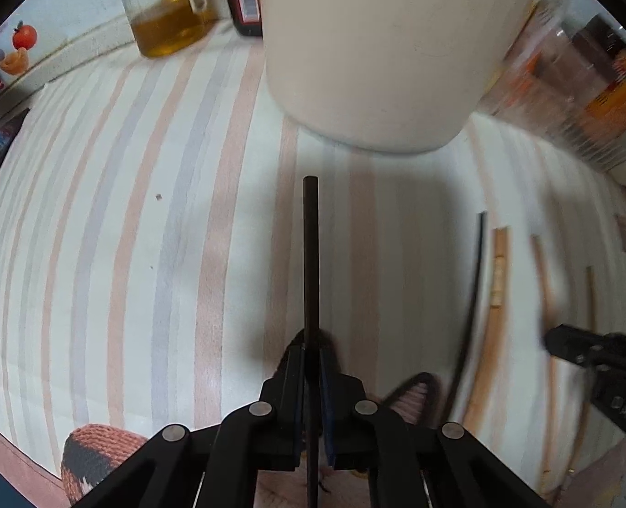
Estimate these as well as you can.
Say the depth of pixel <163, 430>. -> 59 mm
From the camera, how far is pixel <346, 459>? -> 61 mm
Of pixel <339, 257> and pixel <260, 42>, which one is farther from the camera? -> Pixel <260, 42>
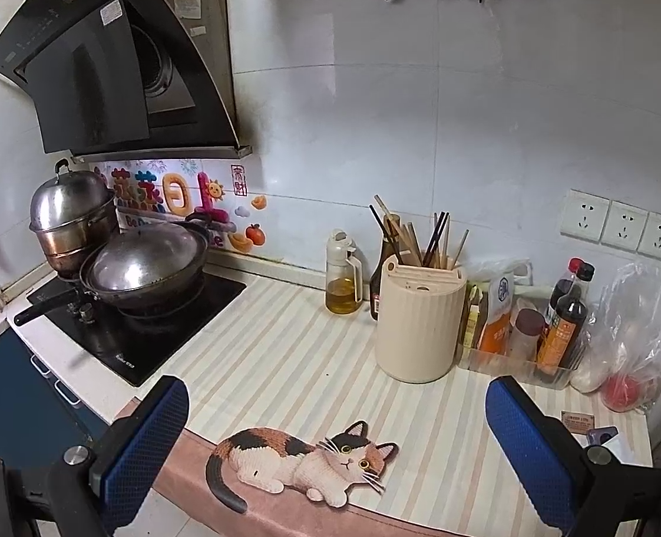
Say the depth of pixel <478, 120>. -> 549 mm
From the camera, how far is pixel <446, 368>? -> 621 mm
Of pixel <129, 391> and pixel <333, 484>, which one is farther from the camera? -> Pixel <129, 391>
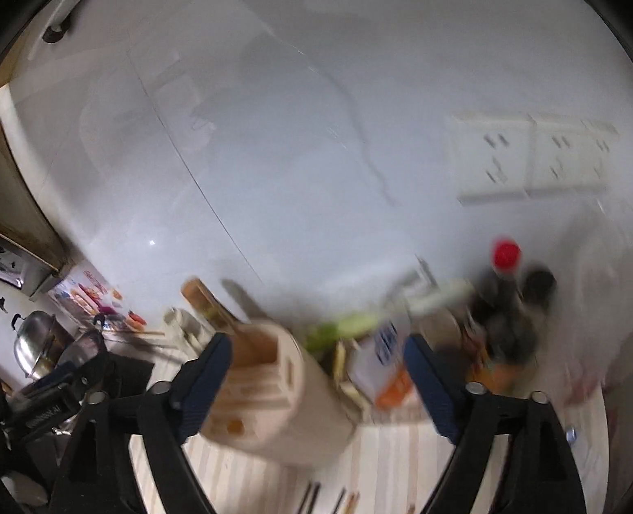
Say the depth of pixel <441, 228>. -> 222 mm
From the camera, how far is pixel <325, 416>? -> 210 mm
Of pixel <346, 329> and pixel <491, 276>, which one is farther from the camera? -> Pixel <346, 329>
